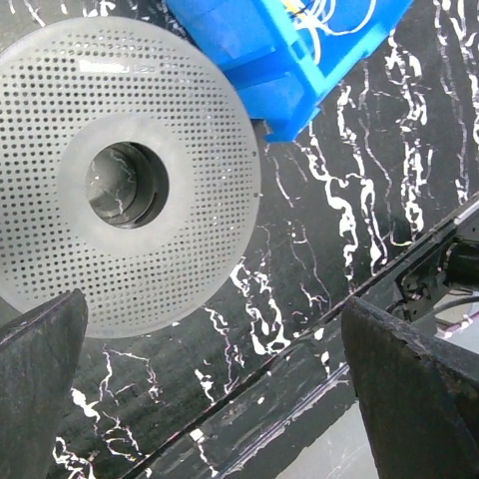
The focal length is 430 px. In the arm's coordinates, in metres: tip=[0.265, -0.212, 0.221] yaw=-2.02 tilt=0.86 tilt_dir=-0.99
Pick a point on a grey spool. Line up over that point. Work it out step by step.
Grey spool: at (129, 229)
Where the gripper would land: (98, 239)
Offset right in the image ≈ 0.021 m
Offset up in the image ≈ 0.006 m
Image right, in the arm's axes = (cos(yaw), sin(yaw)) = (cos(-2.02), sin(-2.02)) = (-0.434, -0.901)
Image up, in the arm's axes = (-sin(yaw), cos(yaw)) = (0.901, -0.434)
Move = offset right × image right + offset up × image up = 0.021 × (-0.434, -0.901) + 0.006 × (0.901, -0.434) = (-0.004, -0.022) m
Target = tip + move = (0.265, -0.212) + (-0.004, -0.022) = (0.261, -0.234) m
Distance to move = √((-0.004)² + (-0.022)²) = 0.022 m
Already lined up (within 0.02 m)? 0.022 ≥ 0.02, so no
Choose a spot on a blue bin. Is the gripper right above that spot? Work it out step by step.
Blue bin: at (284, 45)
Where the gripper would land: (98, 239)
Offset right in the image ≈ 0.105 m
Offset up in the image ≈ 0.117 m
Image right, in the arm's axes = (cos(yaw), sin(yaw)) = (cos(-2.02), sin(-2.02)) = (-0.434, -0.901)
Image up, in the arm's axes = (-sin(yaw), cos(yaw)) = (0.901, -0.434)
Move = offset right × image right + offset up × image up = 0.105 × (-0.434, -0.901) + 0.117 × (0.901, -0.434) = (0.060, -0.145) m
Target = tip + move = (0.265, -0.212) + (0.060, -0.145) = (0.325, -0.357) m
Distance to move = √(0.060² + (-0.145)²) = 0.157 m
Lined up (within 0.02 m)? 0.157 ≥ 0.02, so no
